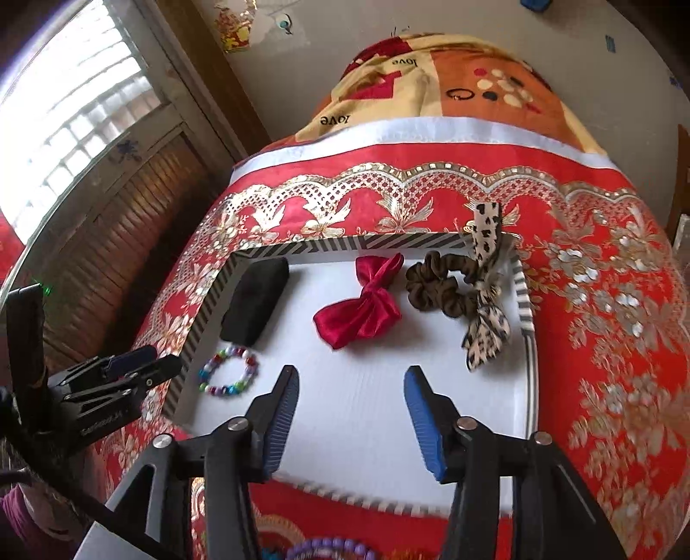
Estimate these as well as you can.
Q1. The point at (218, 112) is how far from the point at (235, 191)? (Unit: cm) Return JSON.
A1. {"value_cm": 37.1}

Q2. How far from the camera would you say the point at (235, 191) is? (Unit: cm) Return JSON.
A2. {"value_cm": 44.6}

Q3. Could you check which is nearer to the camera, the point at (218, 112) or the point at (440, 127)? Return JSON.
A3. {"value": "point at (440, 127)"}

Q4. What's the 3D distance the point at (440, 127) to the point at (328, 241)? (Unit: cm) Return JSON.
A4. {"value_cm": 23.4}

